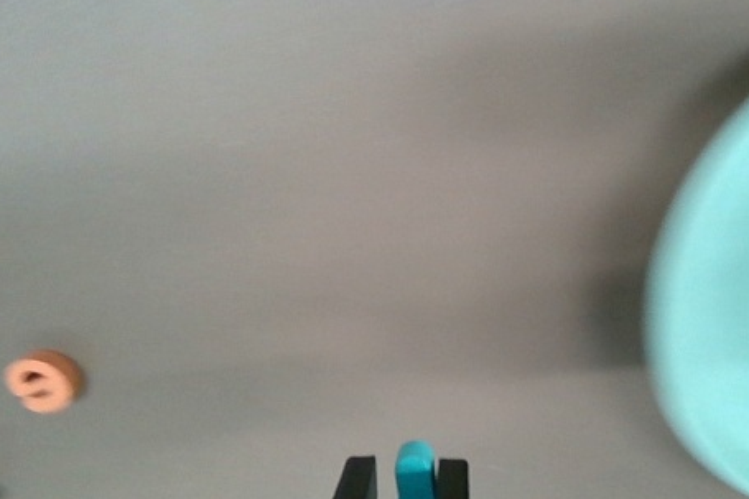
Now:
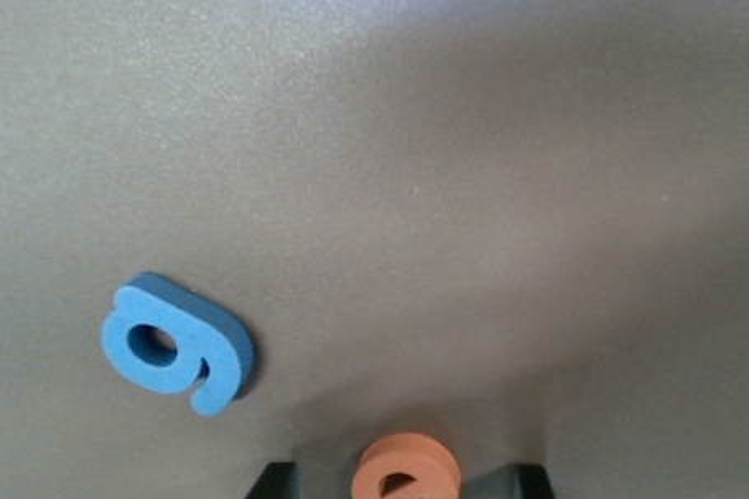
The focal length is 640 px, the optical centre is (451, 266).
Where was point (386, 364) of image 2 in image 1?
[36, 310]
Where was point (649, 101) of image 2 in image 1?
[172, 201]
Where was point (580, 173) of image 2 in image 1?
[138, 230]
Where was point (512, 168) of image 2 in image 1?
[102, 220]
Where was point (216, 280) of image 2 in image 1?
out of view
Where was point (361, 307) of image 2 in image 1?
[21, 276]
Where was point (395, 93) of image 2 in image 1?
[38, 169]
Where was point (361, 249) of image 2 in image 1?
[21, 245]
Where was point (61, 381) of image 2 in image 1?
out of view
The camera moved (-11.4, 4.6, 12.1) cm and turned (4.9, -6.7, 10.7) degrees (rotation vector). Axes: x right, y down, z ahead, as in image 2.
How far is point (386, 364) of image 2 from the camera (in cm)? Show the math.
Same point in image 1: (36, 310)
Lens distortion: small
With the camera's turn undone = (36, 310) rotated by (-4.9, 6.7, -10.7) degrees = (149, 427)
Shift in x = 149 - 386 = -237 px
Pixels from centre = 149 - 451 = -302 px
Depth = (focal length · move right - pixels from centre · move ahead) / shift = (640 · (-11.4) - (-302) · 12.1) / (-237) = (-7296 - (-3654.2)) / (-237) = -3641.8 / (-237) = 15.4 cm
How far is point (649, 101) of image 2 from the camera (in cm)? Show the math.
Same point in image 1: (172, 201)
Lens distortion: small
With the camera's turn undone = (172, 201) rotated by (-4.9, 6.7, -10.7) degrees = (255, 301)
Shift in x = 255 - 649 = -394 px
Pixels from centre = 255 - 451 = -196 px
Depth = (focal length · move right - pixels from centre · move ahead) / shift = (640 · (-11.4) - (-196) · 12.1) / (-394) = (-7296 - (-2371.6)) / (-394) = -4924.4 / (-394) = 12.5 cm
